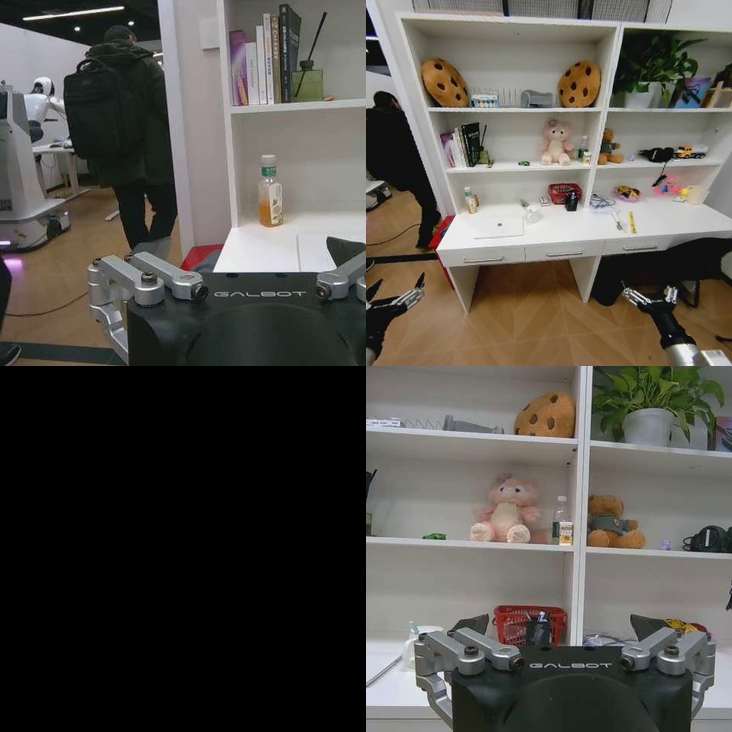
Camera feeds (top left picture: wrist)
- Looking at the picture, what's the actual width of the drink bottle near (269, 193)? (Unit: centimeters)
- 6.7 cm.
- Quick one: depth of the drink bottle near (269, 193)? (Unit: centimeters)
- 92.7 cm.
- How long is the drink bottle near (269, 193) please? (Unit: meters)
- 0.202 m.
